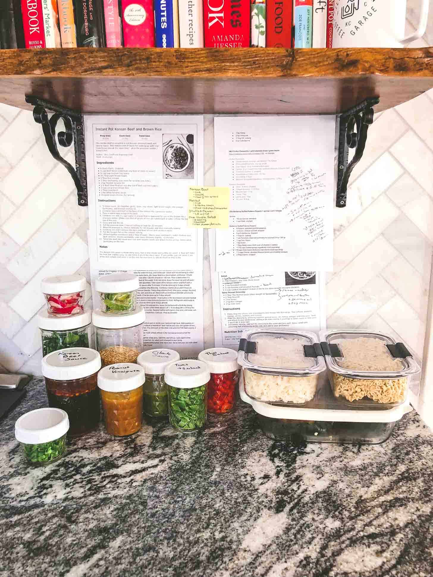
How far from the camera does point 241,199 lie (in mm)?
1031

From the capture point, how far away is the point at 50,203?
41.3 inches

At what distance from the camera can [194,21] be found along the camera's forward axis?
759 millimetres

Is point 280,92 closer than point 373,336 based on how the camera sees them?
Yes

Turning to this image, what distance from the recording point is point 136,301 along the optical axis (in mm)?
1062

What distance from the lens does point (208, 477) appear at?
0.76 meters

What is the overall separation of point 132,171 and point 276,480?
2.50 ft

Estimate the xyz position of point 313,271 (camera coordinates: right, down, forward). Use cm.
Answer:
(25, -4, 106)

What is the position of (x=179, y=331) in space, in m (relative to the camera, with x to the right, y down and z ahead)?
(-0.10, 0.11, 1.10)

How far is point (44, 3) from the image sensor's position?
76 cm

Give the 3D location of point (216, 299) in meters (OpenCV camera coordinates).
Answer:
(0.00, 0.03, 1.08)

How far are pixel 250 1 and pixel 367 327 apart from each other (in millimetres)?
781

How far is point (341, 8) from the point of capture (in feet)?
2.30

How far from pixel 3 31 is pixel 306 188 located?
705mm

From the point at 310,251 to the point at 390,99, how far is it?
0.38m

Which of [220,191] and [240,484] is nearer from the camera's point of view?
[240,484]

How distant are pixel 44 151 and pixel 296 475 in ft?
3.04

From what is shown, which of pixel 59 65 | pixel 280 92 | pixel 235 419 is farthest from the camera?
pixel 235 419

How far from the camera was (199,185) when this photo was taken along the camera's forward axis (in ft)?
3.38

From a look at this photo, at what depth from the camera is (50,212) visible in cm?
105

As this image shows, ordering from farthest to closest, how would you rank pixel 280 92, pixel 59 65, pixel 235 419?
pixel 235 419 > pixel 280 92 > pixel 59 65

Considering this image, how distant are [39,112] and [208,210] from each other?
424 mm

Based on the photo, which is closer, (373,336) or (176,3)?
(176,3)
